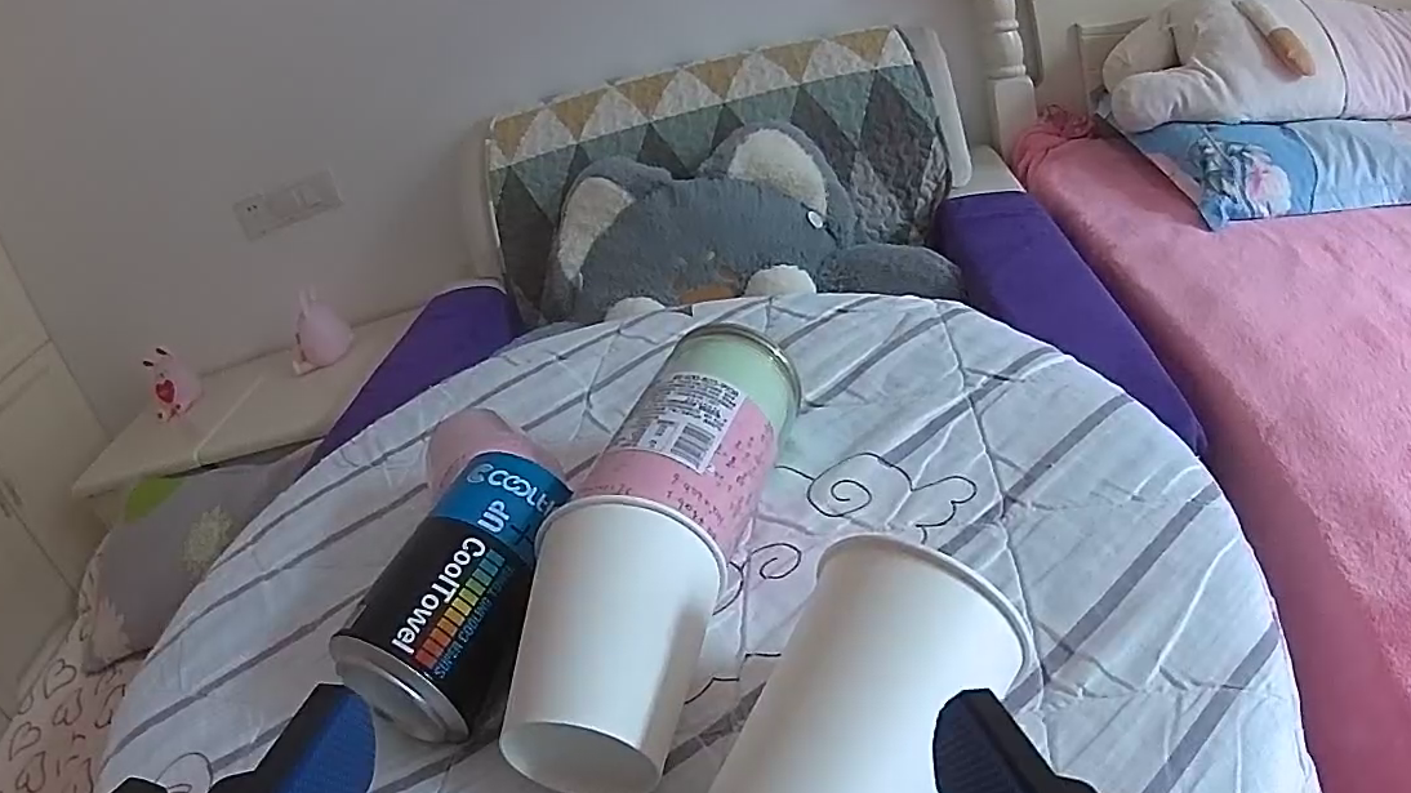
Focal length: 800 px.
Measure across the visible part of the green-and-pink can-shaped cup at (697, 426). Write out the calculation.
Physical size ≈ 6.3 cm
Edges: (638, 401), (775, 460)
Apparent size = √((775 - 638)² + (460 - 401)²) = 149 px
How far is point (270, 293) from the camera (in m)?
1.506
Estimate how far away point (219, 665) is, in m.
0.372
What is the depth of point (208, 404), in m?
1.496
